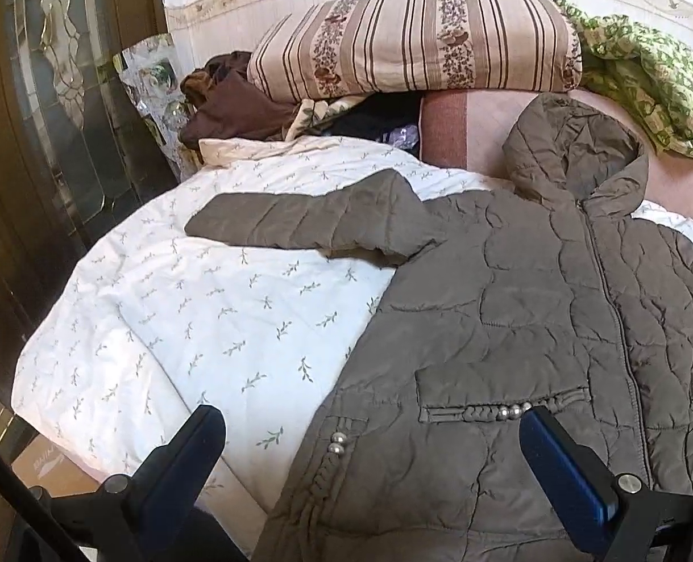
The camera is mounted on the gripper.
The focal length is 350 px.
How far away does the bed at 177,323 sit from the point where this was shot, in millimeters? It's about 379 mm away.
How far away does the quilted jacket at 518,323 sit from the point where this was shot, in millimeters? It's about 293 mm away.
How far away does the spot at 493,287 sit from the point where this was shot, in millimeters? It's about 337 mm away.
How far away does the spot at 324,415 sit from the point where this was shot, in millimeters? It's about 252 mm away.
